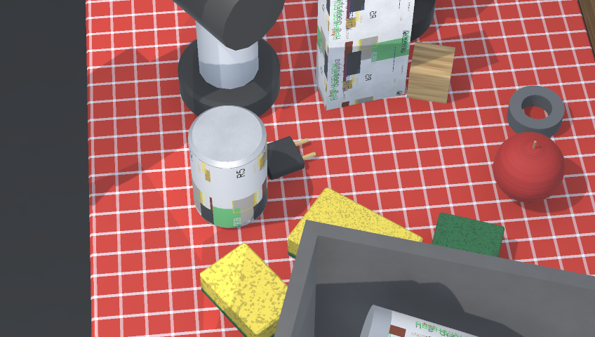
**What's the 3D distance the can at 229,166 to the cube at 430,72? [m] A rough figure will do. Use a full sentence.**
The 3D distance between the can at 229,166 and the cube at 430,72 comes to 0.3 meters.

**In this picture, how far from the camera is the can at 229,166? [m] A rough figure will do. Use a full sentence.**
Looking through the camera, the can at 229,166 is about 1.3 meters away.

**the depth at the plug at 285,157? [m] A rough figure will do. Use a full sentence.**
The image puts the plug at 285,157 at a depth of 1.4 meters.

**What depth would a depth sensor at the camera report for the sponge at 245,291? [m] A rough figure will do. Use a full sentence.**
The image puts the sponge at 245,291 at a depth of 1.3 meters.

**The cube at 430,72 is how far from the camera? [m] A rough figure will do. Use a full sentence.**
Looking through the camera, the cube at 430,72 is about 1.4 meters away.

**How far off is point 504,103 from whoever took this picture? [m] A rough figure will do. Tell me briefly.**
The range from the camera to point 504,103 is 1.5 meters.

